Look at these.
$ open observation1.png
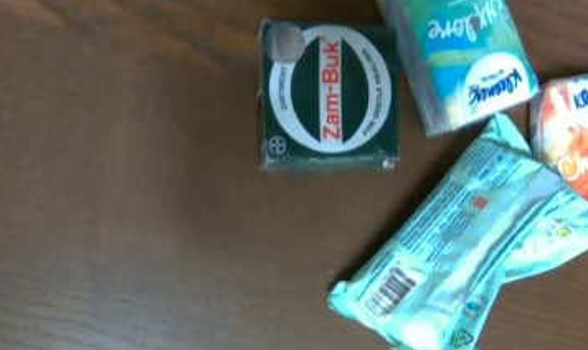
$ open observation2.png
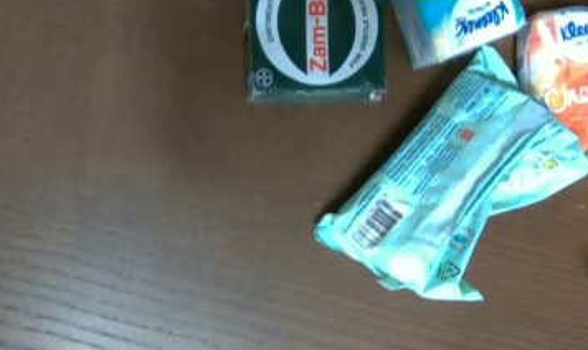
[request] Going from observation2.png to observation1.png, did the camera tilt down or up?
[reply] Up
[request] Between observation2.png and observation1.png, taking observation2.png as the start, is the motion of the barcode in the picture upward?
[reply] No
